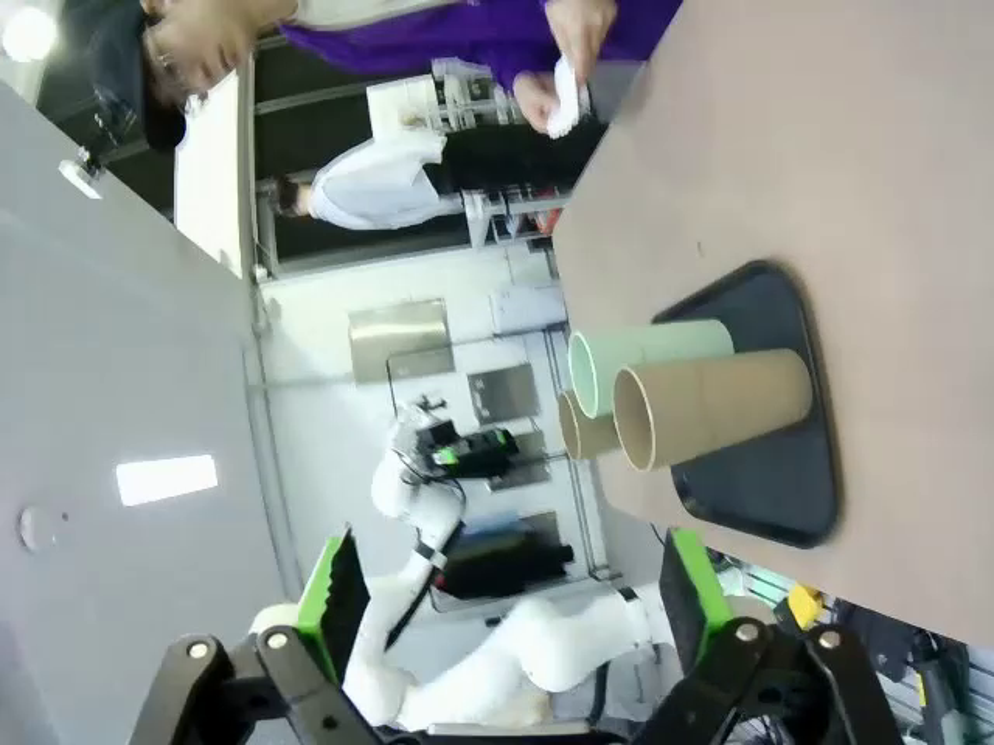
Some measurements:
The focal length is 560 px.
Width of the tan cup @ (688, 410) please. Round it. 7 centimetres
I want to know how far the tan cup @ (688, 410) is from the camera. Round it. 40 centimetres
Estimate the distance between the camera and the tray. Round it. 52 centimetres
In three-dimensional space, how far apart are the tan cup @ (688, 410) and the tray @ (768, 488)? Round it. 19 centimetres
